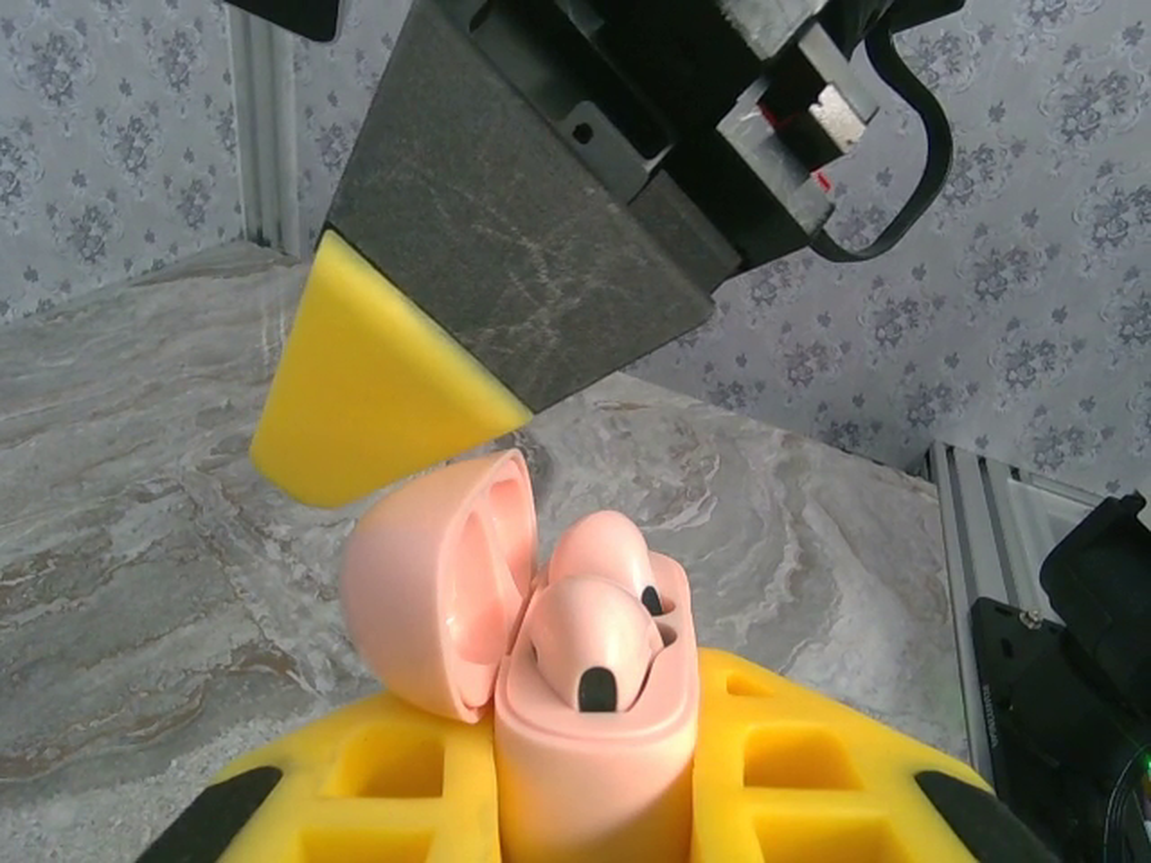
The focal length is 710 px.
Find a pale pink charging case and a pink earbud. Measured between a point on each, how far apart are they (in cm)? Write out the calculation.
Pale pink charging case: at (434, 637), depth ~ 6.2 cm
Pink earbud: at (597, 642), depth ~ 6.5 cm
Offset in the image plane ~ 1.5 cm
Depth offset = 6.5 - 6.2 = 0.3 cm
Distance = sqrt(offset in the image plane**2 + depth offset**2) = sqrt(1.5**2 + 0.3**2) = 1.5 cm
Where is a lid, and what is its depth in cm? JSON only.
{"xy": [437, 570], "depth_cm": 6.4}
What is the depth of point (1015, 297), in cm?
58.0
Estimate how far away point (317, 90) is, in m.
0.703
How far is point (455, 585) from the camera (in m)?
0.072
